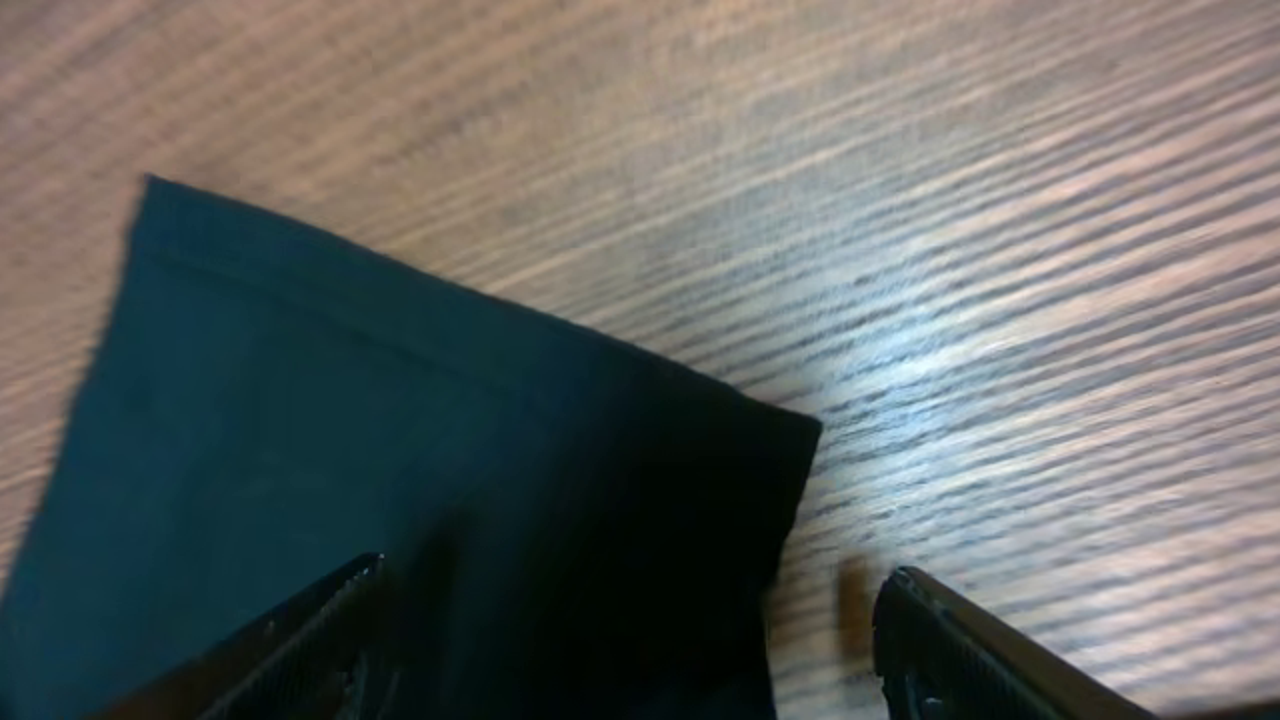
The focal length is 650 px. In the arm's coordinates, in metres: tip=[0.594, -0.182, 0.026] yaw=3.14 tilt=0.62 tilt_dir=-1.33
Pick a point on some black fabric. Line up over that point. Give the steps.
Black fabric: at (335, 411)
Going straight down, the gripper lands at: (661, 562)
Error right in the image ~ -0.069 m
Error up in the image ~ 0.028 m
Image right, in the arm's axes = (cos(yaw), sin(yaw)) = (cos(3.14), sin(3.14)) = (-1.000, 0.002)
Image up, in the arm's axes = (-sin(yaw), cos(yaw)) = (-0.002, -1.000)
Move = error right * image right + error up * image up = -0.069 * (-1.000, 0.002) + 0.028 * (-0.002, -1.000) = (0.069, -0.028) m
Target = tip + move = (0.594, -0.182) + (0.069, -0.028) = (0.663, -0.210) m
Distance to move = sqrt(0.069**2 + (-0.028)**2) = 0.074 m
Lined up already (within 0.02 m)? 0.074 >= 0.02, so no
